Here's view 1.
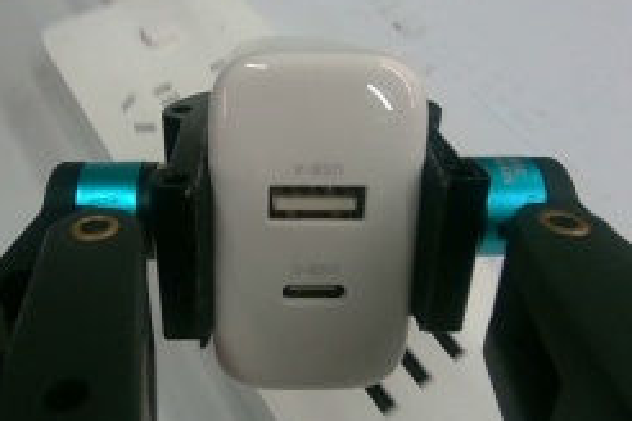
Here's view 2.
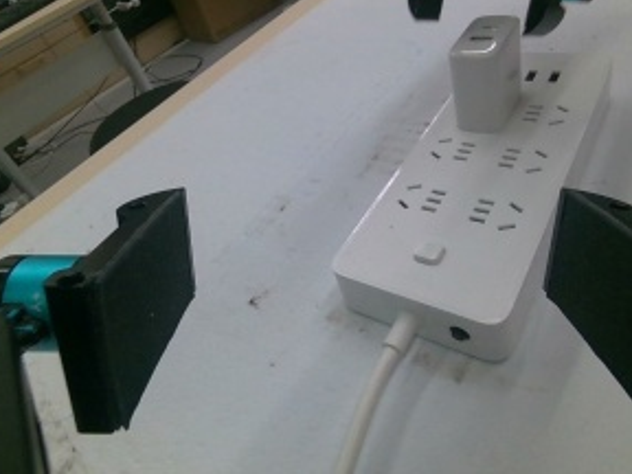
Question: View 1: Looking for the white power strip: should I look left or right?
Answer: Left.

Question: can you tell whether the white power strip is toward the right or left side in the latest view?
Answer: Right.

